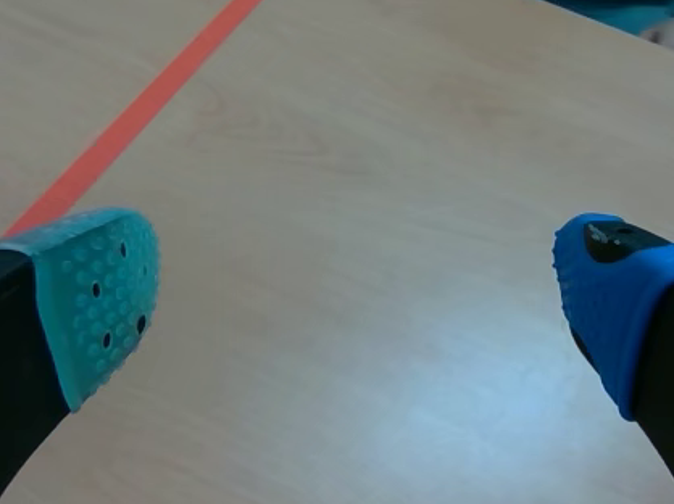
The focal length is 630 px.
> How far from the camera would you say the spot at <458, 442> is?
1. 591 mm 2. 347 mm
2. 347 mm
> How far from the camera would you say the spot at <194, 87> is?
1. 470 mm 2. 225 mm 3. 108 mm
1. 470 mm
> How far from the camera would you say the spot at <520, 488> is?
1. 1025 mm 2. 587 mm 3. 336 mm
3. 336 mm
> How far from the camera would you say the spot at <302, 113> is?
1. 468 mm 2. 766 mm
1. 468 mm
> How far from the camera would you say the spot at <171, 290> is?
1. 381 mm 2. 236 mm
1. 381 mm
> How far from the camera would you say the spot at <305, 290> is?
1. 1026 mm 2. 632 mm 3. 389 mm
3. 389 mm
